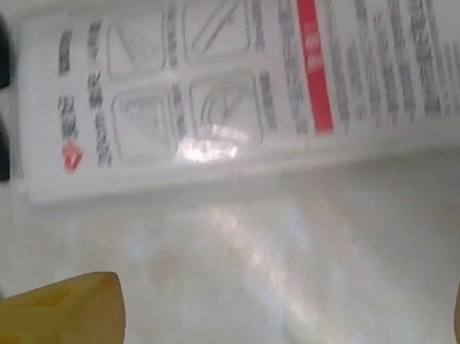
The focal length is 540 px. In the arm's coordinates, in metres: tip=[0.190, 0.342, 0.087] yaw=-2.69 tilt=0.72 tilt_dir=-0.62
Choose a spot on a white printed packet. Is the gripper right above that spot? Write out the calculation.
White printed packet: at (355, 67)
Going straight down, the gripper lands at: (385, 251)
Error right in the picture ≈ -0.005 m
Error up in the picture ≈ 0.056 m
Picture right, in the arm's axes = (cos(yaw), sin(yaw)) = (cos(-2.69), sin(-2.69)) = (-0.900, -0.436)
Picture up, in the arm's axes = (-sin(yaw), cos(yaw)) = (0.436, -0.900)
Move = error right × picture right + error up × picture up = -0.005 × (-0.900, -0.436) + 0.056 × (0.436, -0.900) = (0.029, -0.048) m
Goal = tip + move = (0.190, 0.342) + (0.029, -0.048) = (0.219, 0.294) m
Length of the move = √(0.029² + (-0.048)²) = 0.056 m
Lined up (within 0.02 m)? 0.056 ≥ 0.02, so no
